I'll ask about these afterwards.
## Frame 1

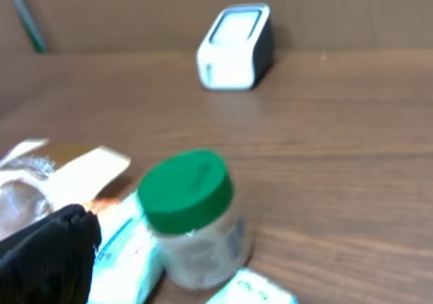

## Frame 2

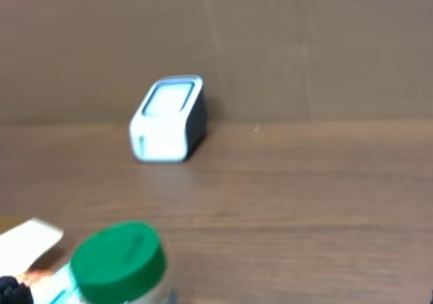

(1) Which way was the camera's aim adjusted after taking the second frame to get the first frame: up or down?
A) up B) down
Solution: B)
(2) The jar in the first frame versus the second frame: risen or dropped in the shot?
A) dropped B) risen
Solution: B)
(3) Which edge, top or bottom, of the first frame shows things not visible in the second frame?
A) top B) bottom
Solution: B)
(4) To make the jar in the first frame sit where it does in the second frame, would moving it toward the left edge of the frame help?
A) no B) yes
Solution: B)
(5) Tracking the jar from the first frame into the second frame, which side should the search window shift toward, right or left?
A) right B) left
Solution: B)
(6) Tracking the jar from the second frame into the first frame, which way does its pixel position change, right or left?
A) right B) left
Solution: A)
